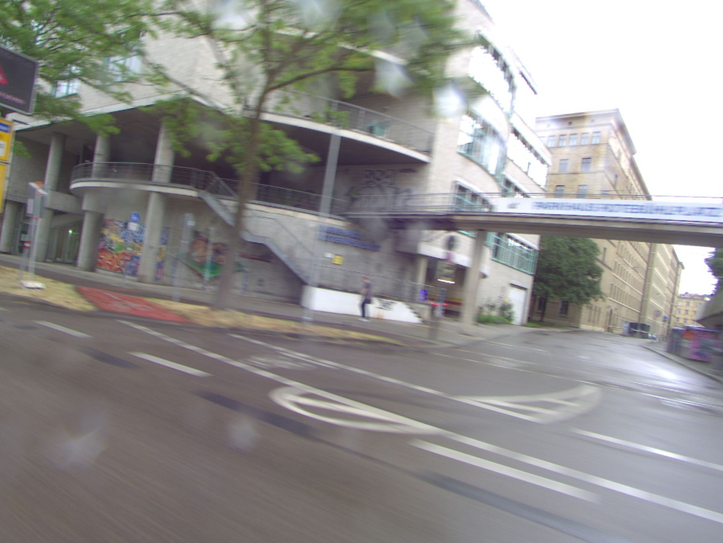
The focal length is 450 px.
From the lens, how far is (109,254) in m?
25.5

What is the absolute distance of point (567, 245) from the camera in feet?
172

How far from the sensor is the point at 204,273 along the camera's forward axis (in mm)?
22999

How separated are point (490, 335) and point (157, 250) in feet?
57.9

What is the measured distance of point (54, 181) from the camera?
30211 millimetres

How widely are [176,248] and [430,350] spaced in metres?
16.0

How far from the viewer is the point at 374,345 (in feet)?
41.6

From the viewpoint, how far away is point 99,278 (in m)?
21.2

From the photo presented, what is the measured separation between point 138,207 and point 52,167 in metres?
11.1

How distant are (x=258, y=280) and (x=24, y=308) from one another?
1314 centimetres

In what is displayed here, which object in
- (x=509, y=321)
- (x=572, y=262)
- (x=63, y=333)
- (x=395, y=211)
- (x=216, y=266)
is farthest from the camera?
(x=572, y=262)

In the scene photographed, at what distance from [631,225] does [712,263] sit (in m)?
19.0

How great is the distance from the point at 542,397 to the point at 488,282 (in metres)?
30.1

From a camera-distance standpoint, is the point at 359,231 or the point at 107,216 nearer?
the point at 359,231

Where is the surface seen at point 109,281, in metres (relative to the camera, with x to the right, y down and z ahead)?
(-12.02, 0.46, 20.65)

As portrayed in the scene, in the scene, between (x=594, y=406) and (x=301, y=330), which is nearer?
(x=594, y=406)

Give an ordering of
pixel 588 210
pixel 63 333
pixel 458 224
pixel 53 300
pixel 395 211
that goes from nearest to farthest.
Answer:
1. pixel 63 333
2. pixel 53 300
3. pixel 588 210
4. pixel 458 224
5. pixel 395 211

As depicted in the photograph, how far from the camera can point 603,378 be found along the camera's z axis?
12.8 metres

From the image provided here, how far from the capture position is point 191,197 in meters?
21.9

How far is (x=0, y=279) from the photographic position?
1397 centimetres

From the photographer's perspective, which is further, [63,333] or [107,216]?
[107,216]

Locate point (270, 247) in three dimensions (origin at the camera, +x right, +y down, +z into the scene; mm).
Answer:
(-4457, -1140, 21748)

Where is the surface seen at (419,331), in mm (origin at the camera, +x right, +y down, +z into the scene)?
(2473, 2447, 19172)
